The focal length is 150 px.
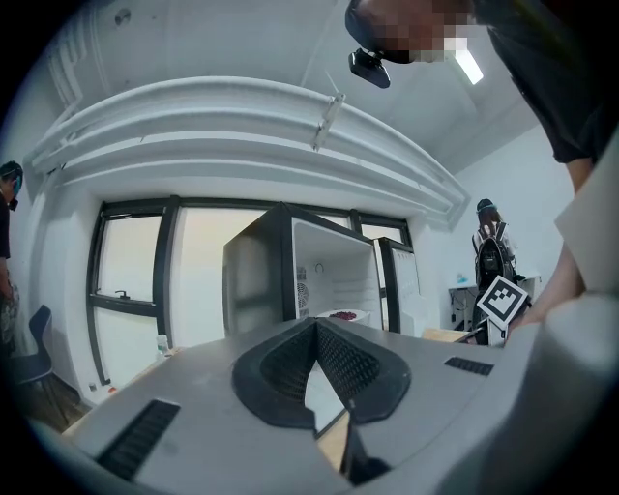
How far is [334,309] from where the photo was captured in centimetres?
56.8

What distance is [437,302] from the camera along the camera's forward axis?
1.347 m

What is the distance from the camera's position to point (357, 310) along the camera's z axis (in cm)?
49.4

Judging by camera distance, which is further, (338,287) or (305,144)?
(305,144)

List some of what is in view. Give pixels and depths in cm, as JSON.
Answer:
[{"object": "fridge", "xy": [257, 280], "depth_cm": 24.6}]

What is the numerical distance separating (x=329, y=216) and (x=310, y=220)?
122.3cm

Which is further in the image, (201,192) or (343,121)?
(201,192)

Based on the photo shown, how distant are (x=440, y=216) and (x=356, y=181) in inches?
70.70

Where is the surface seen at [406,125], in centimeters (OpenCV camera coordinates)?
(118.7, -153.9, 133.0)

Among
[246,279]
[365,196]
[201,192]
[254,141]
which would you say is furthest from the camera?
[365,196]

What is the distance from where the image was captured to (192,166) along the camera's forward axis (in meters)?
0.776

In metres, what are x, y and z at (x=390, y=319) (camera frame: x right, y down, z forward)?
(0.266, 0.249, 0.436)

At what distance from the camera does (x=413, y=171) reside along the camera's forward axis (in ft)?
3.818

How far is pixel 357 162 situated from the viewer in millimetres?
1145

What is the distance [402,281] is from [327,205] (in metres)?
1.015

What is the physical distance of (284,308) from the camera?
0.626ft

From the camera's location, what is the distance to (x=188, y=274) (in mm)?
897

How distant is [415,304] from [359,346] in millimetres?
785
